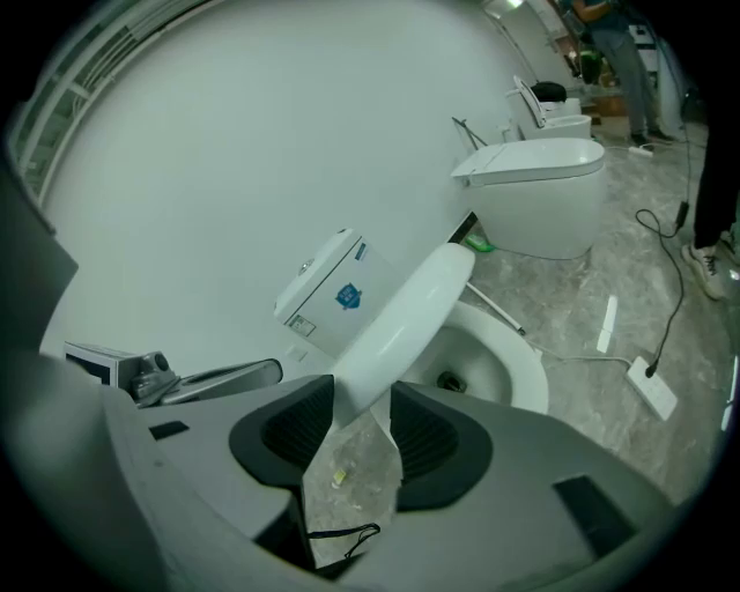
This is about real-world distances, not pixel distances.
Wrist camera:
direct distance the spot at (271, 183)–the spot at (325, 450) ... 136.5 cm
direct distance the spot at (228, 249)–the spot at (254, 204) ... 23.1 cm
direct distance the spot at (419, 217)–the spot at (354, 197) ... 40.8 cm
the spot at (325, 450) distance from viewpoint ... 76.0 cm
